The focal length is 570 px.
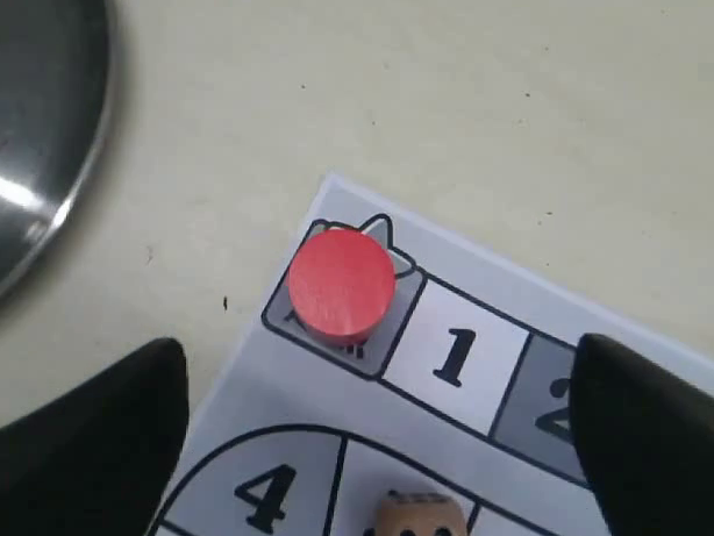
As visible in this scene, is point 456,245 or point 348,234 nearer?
point 348,234

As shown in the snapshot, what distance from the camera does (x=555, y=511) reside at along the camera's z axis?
0.21 metres

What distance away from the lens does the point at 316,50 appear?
254mm

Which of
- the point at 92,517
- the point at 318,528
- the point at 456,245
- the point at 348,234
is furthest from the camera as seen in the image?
the point at 456,245

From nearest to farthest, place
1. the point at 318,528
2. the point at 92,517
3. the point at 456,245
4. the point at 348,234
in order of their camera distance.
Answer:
the point at 92,517, the point at 348,234, the point at 318,528, the point at 456,245

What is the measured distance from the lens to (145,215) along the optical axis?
0.770 feet

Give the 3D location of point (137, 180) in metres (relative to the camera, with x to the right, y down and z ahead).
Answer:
(-0.091, -0.036, 0.238)

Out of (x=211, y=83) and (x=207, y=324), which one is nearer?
(x=207, y=324)

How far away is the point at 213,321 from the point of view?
22.6 cm

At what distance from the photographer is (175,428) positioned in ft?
0.38

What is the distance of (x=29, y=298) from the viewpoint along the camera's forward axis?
0.23 meters

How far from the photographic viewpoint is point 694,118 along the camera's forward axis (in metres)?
0.25

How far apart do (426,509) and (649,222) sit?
149 millimetres

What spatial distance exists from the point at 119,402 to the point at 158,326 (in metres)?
0.14

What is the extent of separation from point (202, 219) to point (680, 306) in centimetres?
19.8

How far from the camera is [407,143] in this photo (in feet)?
0.81

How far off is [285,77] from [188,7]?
5.6cm

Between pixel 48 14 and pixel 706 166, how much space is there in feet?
0.96

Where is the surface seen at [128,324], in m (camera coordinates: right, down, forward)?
(-0.088, 0.022, 0.225)

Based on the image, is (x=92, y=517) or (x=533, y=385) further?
(x=533, y=385)

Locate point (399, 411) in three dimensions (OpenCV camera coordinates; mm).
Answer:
(16, 54, 221)

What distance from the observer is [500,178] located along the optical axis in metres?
0.24

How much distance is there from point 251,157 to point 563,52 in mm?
149
